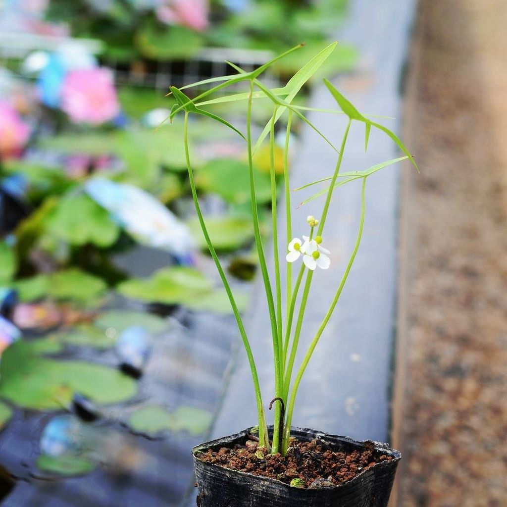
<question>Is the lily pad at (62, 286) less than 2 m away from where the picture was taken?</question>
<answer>Yep.</answer>
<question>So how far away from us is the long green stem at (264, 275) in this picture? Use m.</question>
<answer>0.486 m.</answer>
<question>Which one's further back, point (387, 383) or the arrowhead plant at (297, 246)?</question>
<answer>Point (387, 383).</answer>
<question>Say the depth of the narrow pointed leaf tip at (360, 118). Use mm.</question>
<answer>449 mm.</answer>
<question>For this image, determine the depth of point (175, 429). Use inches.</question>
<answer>36.7 in.</answer>
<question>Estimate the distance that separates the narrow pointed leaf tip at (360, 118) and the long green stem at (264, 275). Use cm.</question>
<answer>8.8 cm.</answer>
